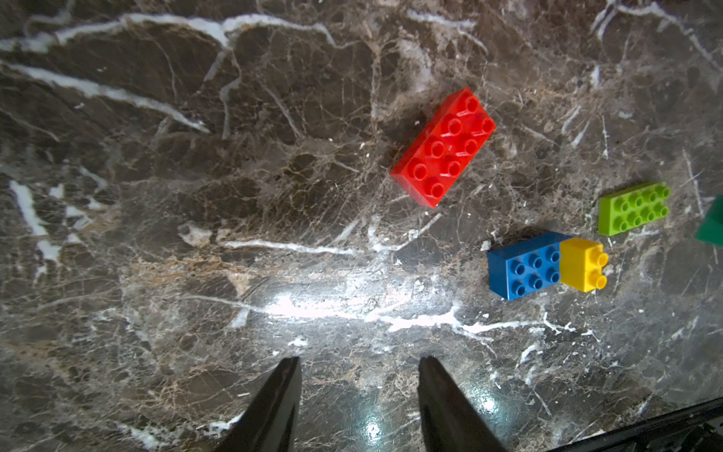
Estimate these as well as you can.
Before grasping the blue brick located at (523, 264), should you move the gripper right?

yes

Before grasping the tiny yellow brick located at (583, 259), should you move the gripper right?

yes

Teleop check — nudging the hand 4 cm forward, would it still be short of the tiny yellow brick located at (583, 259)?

yes

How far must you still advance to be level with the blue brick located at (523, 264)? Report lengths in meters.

0.089 m

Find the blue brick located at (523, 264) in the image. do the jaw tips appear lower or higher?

lower

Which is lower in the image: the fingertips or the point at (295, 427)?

the point at (295, 427)

